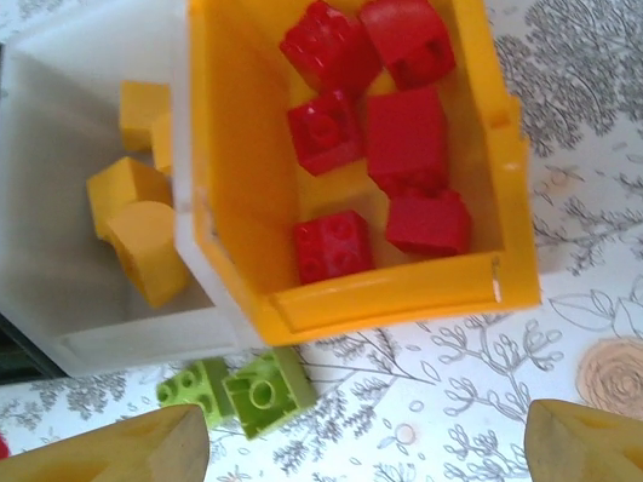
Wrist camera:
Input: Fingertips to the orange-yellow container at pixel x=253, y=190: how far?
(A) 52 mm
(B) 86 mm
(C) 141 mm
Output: C
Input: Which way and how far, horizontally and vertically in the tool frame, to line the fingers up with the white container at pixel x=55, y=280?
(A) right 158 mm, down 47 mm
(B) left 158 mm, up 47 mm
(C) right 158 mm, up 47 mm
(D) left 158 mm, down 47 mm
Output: D
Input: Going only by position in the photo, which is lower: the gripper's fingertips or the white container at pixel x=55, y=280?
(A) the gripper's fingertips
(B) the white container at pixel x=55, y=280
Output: A
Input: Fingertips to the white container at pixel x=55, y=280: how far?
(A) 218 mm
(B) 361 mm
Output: A
